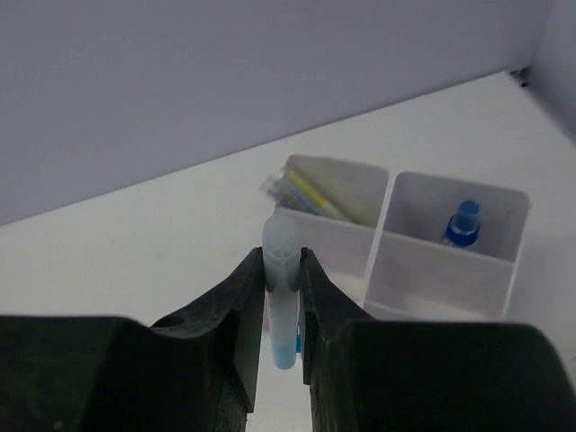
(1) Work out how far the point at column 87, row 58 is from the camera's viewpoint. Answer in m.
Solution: 0.384
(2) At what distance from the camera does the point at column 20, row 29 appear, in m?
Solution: 0.351
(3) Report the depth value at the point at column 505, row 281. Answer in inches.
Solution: 9.6
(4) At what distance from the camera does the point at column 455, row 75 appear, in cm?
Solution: 49.0
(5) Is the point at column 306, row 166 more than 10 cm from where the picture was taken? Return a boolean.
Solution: true
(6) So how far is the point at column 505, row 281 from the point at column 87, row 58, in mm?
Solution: 456
